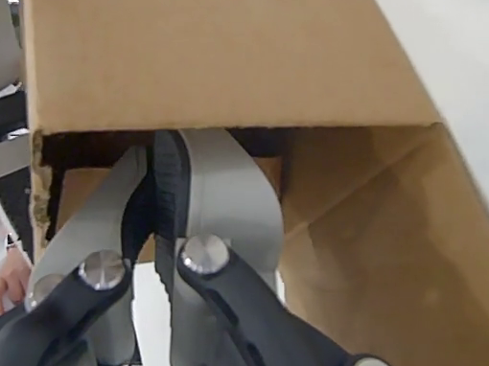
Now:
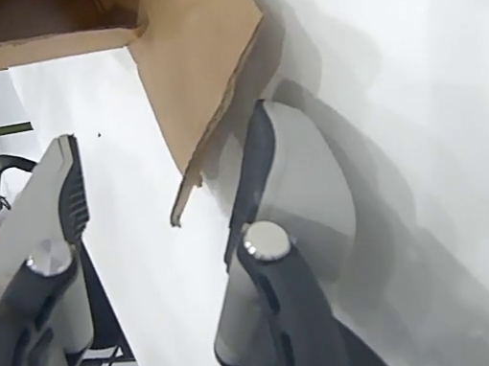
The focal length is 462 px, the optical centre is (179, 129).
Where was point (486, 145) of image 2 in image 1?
out of view
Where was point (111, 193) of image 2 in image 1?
hidden
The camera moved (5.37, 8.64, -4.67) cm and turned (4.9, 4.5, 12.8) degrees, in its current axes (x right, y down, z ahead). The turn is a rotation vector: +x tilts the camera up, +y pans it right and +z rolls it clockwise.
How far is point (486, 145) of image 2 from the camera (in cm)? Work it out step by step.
Same point in image 1: out of view, so can't triangulate
Depth by eye ≈ 7.0 cm
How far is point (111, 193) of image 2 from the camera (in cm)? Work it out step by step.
Same point in image 1: hidden, so can't triangulate
Depth by eye ≈ 30.0 cm
